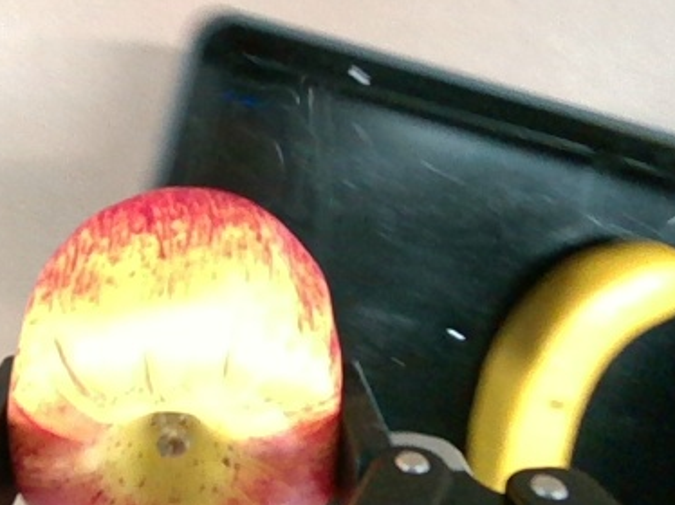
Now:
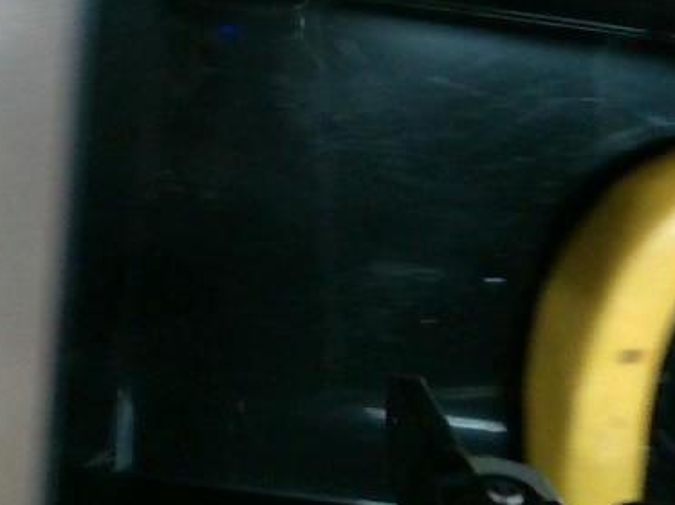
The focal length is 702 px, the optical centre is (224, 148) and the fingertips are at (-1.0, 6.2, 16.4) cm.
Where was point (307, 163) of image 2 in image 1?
[314, 216]
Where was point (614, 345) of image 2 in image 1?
[542, 395]
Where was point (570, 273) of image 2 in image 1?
[514, 333]
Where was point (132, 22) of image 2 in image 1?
[203, 91]
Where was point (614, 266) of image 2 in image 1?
[547, 331]
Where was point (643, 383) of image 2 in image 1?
[564, 430]
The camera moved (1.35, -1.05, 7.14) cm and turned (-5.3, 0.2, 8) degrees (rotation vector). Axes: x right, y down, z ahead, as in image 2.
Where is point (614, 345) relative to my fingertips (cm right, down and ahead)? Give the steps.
Match in image 1: (542, 395)
Lens distortion: small
Without the rotation = (542, 395) rotated by (5.3, -0.2, -8) degrees = (557, 279)
Parallax in y = 279 - 345 = -66 px
Pixels from centre = 279 - 148 = 131 px
Depth = (focal length * move down - pixels from centre * move ahead) / parallax = (702 * (-1.05) - 131 * 7.14) / (-66) = (-737.1 - 935.34) / (-66) = -1672.44 / (-66) = 25.3 cm
Right of the camera ≈ 14.2 cm
Down from the camera ≈ 7.2 cm
From the fingertips = (right, down, depth) - fingertips = (14.2, 7.2, 25.3) - (-1.0, 6.2, 16.4) = (15.2, 1.0, 8.9) cm
Would closing now pinch that exact spot? no
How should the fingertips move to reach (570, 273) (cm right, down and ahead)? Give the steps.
Match in image 1: (514, 333)
Lens distortion: small
Without the rotation = (514, 333) rotated by (5.3, -0.2, -8) degrees = (524, 224)
Parallax in y = 224 - 273 = -49 px
Pixels from centre = 224 - 148 = 76 px
Depth = (focal length * move down - pixels from centre * move ahead) / parallax = (702 * (-1.05) - 76 * 7.14) / (-49) = (-737.1 - 542.64) / (-49) = -1279.74 / (-49) = 26.1 cm
Right of the camera = (x - centre x) * depth / focal length = (570 - 224) * 26.1 / 702 = 12.9 cm
Down from the camera = (y - centre y) * depth / focal length = (273 - 148) * 26.1 / 702 = 4.6 cm
From the fingertips = (right, down, depth) - fingertips = (12.9, 4.6, 26.1) - (-1.0, 6.2, 16.4) = (13.9, -1.6, 9.7) cm
Would closing now pinch that exact spot? no
